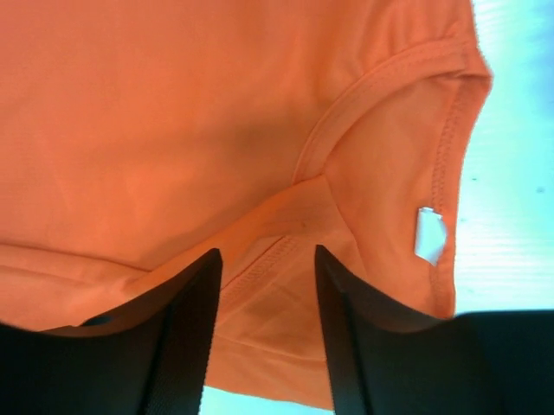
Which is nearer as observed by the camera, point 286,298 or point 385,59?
point 385,59

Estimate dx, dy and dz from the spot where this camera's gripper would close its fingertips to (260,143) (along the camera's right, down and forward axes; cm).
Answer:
(-0.6, -5.7, 4.6)

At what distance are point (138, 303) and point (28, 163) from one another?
215 mm

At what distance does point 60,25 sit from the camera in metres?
0.200

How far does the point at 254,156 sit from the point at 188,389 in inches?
5.25

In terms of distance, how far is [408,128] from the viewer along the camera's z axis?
0.174m

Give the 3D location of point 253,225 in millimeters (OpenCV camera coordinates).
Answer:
(-15, 9, 206)

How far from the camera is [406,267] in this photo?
19.8 centimetres

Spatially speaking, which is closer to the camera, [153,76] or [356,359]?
[356,359]

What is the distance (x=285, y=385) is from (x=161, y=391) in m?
0.199

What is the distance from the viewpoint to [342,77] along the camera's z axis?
17.4 cm

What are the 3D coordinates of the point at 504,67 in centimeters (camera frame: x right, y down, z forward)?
(10.5, -6.7, 15.7)

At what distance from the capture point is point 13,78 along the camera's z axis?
21.9 centimetres

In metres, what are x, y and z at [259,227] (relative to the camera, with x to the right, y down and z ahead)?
(-0.011, 0.010, 0.204)

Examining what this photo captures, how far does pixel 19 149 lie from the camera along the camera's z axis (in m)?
0.237

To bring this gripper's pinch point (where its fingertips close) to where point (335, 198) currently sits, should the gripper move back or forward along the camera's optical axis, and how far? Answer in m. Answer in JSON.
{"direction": "forward", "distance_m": 0.045}

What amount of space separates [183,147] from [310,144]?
78 mm

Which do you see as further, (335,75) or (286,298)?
(286,298)

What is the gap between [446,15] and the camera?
155 millimetres

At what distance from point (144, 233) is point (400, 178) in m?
0.170

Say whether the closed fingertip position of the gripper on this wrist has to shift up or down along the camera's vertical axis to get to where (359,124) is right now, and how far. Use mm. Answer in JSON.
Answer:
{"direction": "up", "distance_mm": 65}

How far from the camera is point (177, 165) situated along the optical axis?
21.2cm

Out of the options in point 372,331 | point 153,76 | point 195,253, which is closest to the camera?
point 372,331

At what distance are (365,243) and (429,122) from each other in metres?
0.074

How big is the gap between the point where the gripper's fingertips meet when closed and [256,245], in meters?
0.057

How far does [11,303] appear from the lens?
292mm

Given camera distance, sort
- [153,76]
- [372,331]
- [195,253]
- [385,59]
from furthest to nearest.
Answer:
1. [195,253]
2. [153,76]
3. [385,59]
4. [372,331]
